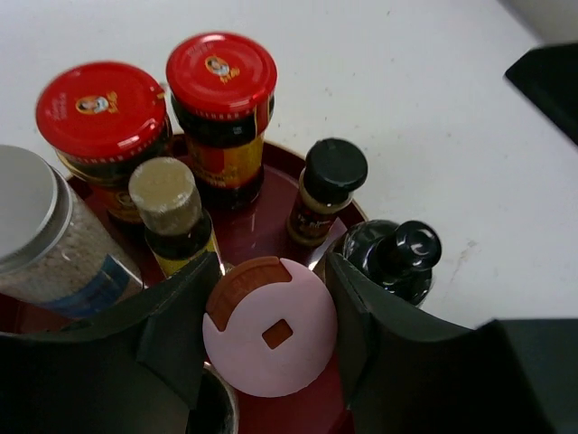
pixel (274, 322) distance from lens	11.5 centimeters
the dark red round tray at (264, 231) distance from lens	31.5 centimeters
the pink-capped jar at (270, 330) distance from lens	11.4 centimeters
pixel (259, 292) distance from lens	11.6 centimeters
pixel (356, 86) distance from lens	40.6 centimeters
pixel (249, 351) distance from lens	11.3 centimeters
